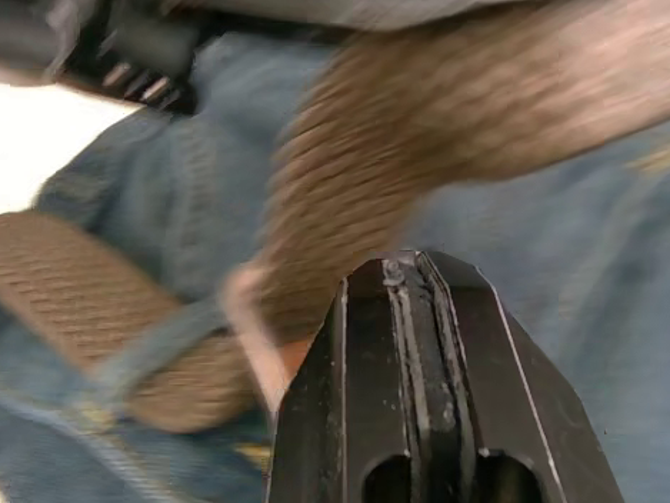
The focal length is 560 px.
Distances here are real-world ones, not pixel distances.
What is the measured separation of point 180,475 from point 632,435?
12.3cm

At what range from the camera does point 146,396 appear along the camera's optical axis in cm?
16.2

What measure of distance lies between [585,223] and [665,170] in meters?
0.03

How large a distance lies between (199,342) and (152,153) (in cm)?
11.3

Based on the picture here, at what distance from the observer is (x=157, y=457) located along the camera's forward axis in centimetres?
16.3

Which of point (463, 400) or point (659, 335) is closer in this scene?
point (463, 400)

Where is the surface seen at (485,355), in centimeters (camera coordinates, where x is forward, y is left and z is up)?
(6.6, -1.8, -1.2)

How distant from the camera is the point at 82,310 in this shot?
182mm

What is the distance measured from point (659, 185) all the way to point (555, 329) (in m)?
0.06

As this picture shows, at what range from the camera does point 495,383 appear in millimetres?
62

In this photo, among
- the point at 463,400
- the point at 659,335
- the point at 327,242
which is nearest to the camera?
the point at 463,400

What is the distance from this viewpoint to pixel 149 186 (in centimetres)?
24.0

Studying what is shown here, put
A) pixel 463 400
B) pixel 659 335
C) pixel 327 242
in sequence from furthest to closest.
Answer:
pixel 659 335 > pixel 327 242 > pixel 463 400

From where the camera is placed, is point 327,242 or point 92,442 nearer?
point 327,242

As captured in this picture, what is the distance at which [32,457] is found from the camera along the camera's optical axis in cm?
18.4

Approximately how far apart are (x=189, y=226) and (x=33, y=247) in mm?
54

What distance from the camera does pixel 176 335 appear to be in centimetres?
16.9

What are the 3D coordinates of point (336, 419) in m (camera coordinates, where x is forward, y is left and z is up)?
(0.060, 0.000, -0.018)

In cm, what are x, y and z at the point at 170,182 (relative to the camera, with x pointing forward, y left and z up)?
(23.7, 6.8, 2.9)

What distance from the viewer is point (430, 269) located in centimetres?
8.0

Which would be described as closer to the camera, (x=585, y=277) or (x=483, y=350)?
(x=483, y=350)

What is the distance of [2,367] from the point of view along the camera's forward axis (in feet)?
0.64
